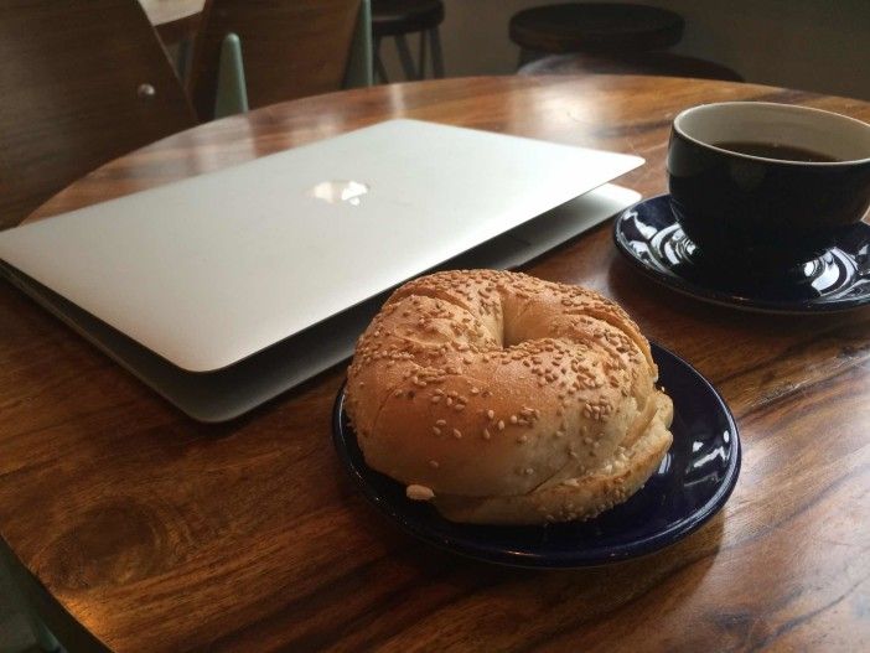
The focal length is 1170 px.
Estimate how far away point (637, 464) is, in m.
0.474
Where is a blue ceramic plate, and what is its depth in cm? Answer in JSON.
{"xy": [611, 530], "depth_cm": 46.2}
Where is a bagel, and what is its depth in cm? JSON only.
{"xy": [507, 399], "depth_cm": 46.1}
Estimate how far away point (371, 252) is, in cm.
61.2
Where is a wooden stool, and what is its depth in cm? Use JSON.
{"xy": [631, 65], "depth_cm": 164.2}
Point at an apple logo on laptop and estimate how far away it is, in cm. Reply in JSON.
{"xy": [338, 192], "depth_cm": 68.9}
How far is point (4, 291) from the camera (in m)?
0.657
